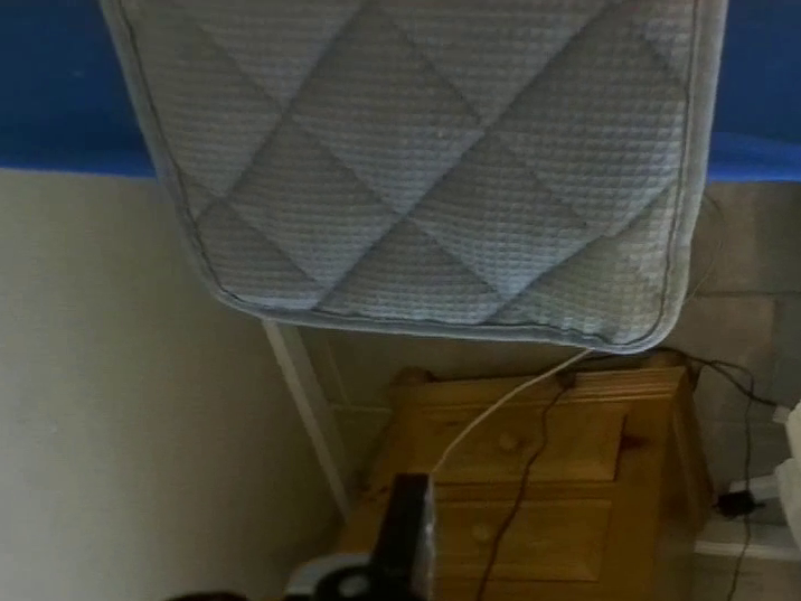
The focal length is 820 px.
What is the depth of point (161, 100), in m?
0.29
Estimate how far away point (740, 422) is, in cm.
165.0
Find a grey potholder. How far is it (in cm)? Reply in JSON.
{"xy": [430, 147], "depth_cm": 27.9}
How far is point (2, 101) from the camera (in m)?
0.46
